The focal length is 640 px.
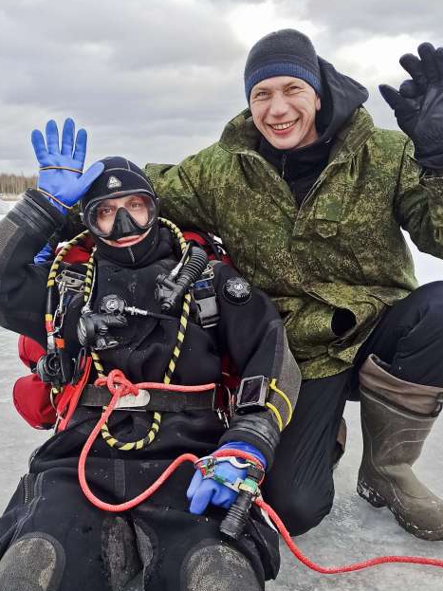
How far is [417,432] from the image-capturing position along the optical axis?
2217mm

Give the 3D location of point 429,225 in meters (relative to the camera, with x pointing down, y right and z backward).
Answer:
(-0.24, 0.70, -2.20)

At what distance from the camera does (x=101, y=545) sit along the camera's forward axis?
64.8 inches

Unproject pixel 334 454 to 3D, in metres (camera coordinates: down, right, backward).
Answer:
(0.63, 0.45, -2.50)

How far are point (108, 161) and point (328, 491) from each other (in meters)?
1.32

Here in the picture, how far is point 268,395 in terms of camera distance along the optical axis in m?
1.86

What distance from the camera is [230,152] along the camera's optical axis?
7.84 ft

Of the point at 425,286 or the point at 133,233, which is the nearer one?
the point at 133,233

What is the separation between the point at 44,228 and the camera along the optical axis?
80.2 inches

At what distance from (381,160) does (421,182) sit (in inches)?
9.0

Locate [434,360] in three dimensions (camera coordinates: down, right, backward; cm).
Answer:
(22, 72, -216)

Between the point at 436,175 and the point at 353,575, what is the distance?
1.23 m

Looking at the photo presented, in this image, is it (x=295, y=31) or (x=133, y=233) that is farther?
(x=295, y=31)

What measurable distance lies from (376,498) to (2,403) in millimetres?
2052

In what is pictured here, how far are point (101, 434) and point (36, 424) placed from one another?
0.52 m

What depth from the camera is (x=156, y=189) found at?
2452 millimetres

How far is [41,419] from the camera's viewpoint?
86.8 inches

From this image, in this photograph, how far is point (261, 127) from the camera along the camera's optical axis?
7.56ft

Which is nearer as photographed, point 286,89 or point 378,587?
point 378,587

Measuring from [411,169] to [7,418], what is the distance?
2.21 metres

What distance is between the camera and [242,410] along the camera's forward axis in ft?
6.03
